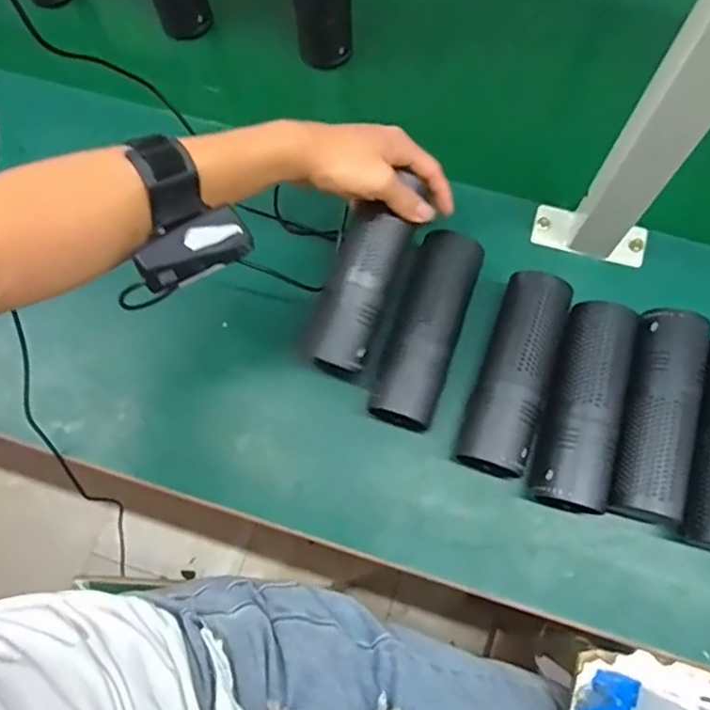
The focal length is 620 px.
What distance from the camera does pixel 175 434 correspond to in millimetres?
581

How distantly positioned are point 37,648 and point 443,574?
0.936 ft

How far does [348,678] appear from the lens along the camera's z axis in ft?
1.504

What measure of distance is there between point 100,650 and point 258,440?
0.221m

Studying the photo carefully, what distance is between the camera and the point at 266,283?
54.4 cm

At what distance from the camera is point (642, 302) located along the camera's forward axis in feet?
1.790

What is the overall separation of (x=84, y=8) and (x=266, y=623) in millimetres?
688

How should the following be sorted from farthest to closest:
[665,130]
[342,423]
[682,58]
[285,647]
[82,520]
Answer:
1. [82,520]
2. [342,423]
3. [285,647]
4. [665,130]
5. [682,58]

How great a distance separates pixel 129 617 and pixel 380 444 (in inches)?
8.96

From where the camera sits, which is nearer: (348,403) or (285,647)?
(285,647)

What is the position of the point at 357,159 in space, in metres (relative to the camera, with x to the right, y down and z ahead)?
(0.002, -0.136, 0.431)

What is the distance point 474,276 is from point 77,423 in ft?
1.214

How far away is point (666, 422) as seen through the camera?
46.5cm

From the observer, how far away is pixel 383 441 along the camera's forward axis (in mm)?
524

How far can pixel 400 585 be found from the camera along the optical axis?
3.651 ft

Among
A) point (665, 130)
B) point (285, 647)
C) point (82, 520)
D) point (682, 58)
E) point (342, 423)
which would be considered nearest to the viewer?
point (682, 58)

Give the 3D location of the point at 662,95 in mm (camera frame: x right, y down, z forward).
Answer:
(184, -155, 369)

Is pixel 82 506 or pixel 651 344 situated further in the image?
pixel 82 506

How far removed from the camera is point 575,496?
1.488ft

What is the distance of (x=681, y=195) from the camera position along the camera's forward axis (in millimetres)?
597

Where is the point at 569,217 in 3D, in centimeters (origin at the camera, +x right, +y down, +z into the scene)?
(19.7, -12.6, 56.9)

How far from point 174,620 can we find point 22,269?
256 mm

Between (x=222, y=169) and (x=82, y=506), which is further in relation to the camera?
(x=82, y=506)
